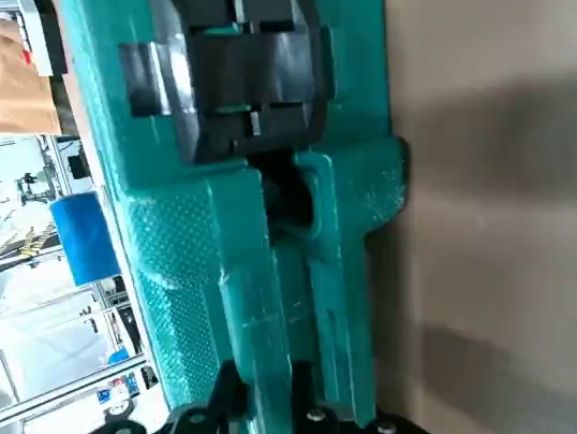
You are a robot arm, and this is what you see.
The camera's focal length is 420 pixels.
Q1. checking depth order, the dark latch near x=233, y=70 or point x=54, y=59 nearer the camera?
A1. the dark latch near x=233, y=70

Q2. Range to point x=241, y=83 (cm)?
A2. about 11.0 cm

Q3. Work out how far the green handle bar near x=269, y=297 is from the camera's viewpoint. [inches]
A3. about 5.1 in

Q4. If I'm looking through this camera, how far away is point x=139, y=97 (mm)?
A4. about 109 mm

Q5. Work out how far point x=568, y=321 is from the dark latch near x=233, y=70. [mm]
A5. about 114 mm

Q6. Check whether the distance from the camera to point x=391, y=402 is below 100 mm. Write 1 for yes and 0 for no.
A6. 0

